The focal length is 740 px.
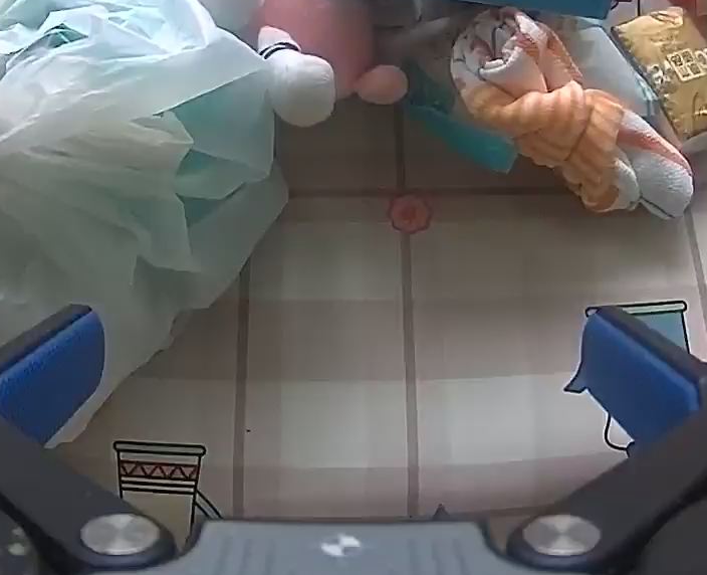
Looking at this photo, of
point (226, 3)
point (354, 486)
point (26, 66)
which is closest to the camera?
point (26, 66)

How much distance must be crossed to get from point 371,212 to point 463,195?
0.04 metres

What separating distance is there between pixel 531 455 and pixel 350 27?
0.648 ft

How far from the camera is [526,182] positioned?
0.35 m

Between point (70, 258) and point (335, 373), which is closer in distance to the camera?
point (70, 258)

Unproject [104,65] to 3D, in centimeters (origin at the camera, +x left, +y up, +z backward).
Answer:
(7.8, 6.7, -21.9)

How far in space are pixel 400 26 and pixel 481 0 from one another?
0.151 feet

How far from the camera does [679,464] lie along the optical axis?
0.07m

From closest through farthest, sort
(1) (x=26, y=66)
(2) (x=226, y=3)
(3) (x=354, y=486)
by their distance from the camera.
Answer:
(1) (x=26, y=66) < (2) (x=226, y=3) < (3) (x=354, y=486)

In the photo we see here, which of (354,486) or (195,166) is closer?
(195,166)

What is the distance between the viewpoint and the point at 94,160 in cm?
23.4

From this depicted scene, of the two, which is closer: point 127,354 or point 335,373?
point 127,354

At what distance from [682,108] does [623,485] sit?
324mm

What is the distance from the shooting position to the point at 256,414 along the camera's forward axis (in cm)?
31.7

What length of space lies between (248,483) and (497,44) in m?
0.21

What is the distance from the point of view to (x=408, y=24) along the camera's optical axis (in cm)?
31.6

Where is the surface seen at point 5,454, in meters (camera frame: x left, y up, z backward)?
(0.034, -0.018, -0.068)

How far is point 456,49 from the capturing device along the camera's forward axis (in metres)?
0.31

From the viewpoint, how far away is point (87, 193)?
240 millimetres

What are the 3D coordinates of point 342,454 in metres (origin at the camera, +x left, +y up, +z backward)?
(0.004, -0.071, -0.312)

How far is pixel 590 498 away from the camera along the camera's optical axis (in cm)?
6.6

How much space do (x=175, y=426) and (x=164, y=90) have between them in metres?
0.15

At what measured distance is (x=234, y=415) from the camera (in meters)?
0.32
